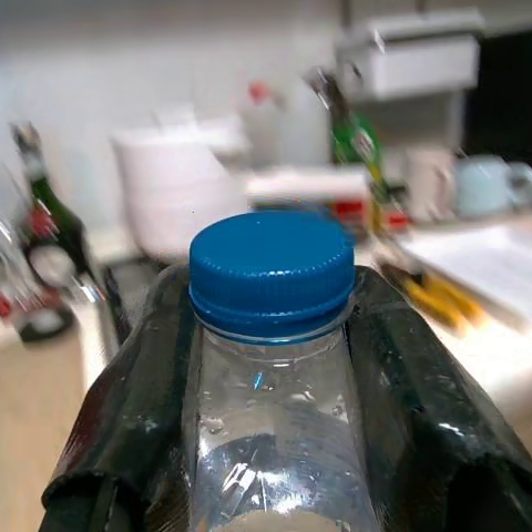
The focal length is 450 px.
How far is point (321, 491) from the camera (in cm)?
7.7
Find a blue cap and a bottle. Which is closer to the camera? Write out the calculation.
Blue cap: at (272, 274), depth: about 6.7 cm
Bottle: at (50, 232), depth: about 64.5 cm
Depths: 6.7 < 64.5
Closer to the camera: blue cap
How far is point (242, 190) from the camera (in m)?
0.612
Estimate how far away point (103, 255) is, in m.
0.746
